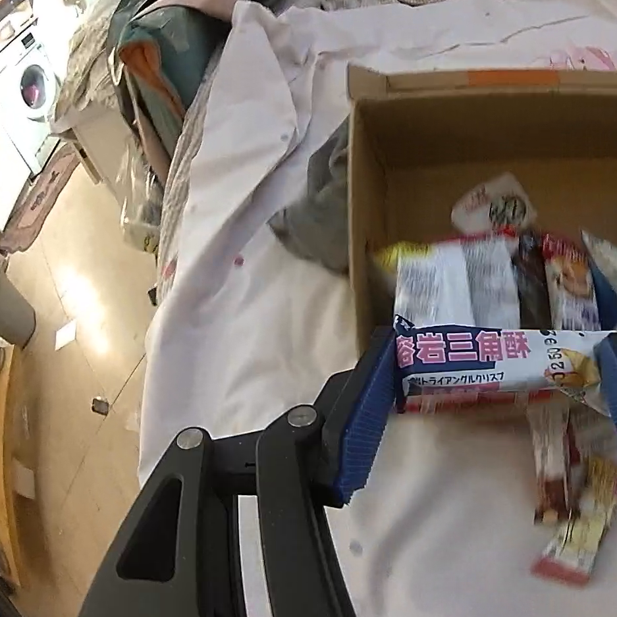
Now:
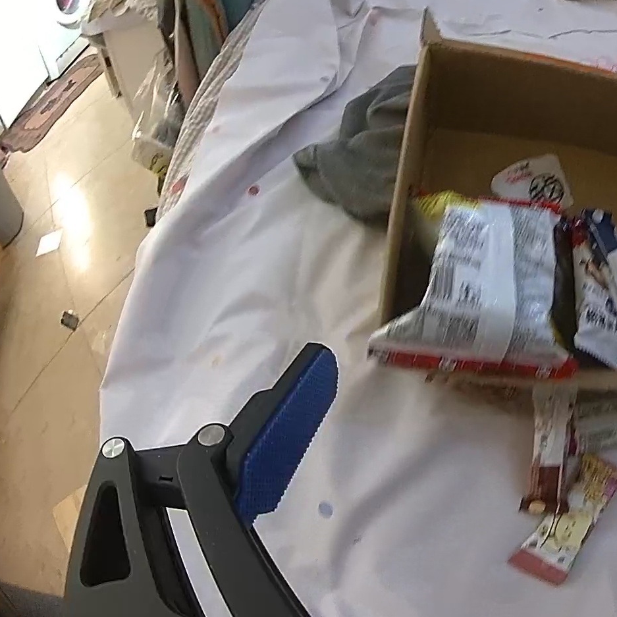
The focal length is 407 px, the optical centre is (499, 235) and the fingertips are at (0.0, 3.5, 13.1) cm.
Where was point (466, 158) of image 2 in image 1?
[427, 193]
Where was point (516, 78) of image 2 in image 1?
[451, 112]
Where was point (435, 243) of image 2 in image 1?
[394, 298]
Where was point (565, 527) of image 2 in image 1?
[580, 531]
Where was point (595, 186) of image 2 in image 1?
[558, 195]
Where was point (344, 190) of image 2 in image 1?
[319, 247]
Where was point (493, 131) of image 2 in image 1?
[448, 162]
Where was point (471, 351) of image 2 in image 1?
[446, 393]
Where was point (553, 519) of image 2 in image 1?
[567, 526]
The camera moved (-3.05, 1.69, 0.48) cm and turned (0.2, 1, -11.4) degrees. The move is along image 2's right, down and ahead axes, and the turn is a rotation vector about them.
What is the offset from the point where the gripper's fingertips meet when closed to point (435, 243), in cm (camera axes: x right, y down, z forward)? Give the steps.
Match in image 1: (394, 298)
Lens distortion: small
Corrected for the turn = (394, 298) rotated by (-0.2, -1, 11.4) degrees = (376, 277)
Disparity in x = 376 - 435 = -59 px
Pixels from centre = 376 - 499 = -123 px
Depth = (focal length × move right - pixels from centre × move ahead) / disparity = (407 × (-3.05) - (-123) × 0.48) / (-59) = (-1241.35 - (-59.04)) / (-59) = -1182.31 / (-59) = 20.0 cm
Right of the camera = (x - centre x) × depth / focal length = (435 - 499) × 20.0 / 407 = -3.1 cm
Down from the camera = (y - centre y) × depth / focal length = (243 - 235) × 20.0 / 407 = 0.4 cm
From the fingertips = (right, down, depth) - fingertips = (-3.1, 0.4, 20.0) - (0.0, 3.5, 13.1) = (-3.1, -3.1, 6.9) cm
Would closing now pinch that exact spot? no
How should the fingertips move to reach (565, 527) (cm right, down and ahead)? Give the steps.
Match in image 1: (580, 531)
Lens distortion: too large to triangulate
Estimated depth ≈ 20.1 cm
Right of the camera ≈ 4.1 cm
Down from the camera ≈ 18.0 cm
From the fingertips = (right, down, depth) - fingertips = (4.1, 18.0, 20.1) - (0.0, 3.5, 13.1) = (4.1, 14.5, 7.0) cm
Would closing now pinch that exact spot? no
